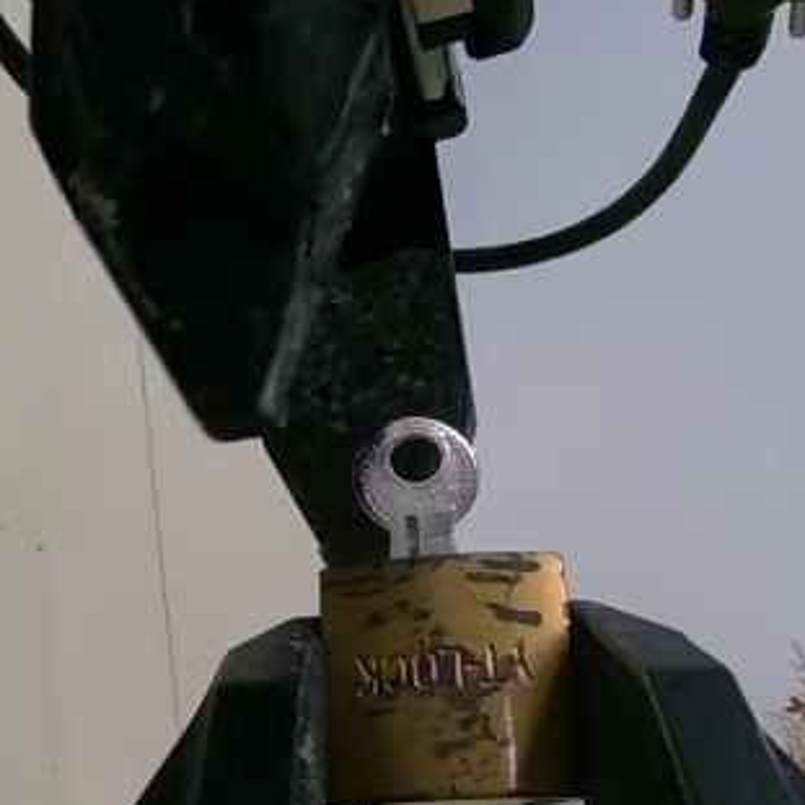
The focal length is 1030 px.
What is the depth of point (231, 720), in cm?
7.7
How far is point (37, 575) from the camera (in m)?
0.274
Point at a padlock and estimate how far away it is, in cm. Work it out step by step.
Position in the image: (446, 648)
Edge pixels: (321, 618), (564, 607)
Apparent span = sqrt((564 - 321)**2 + (618 - 607)**2) = 243 px
Physical span ~ 2.3 cm
Distance = focal length * physical span / apparent span = 1030 * 2.3 / 243 = 9.7 cm
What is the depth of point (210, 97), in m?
0.062
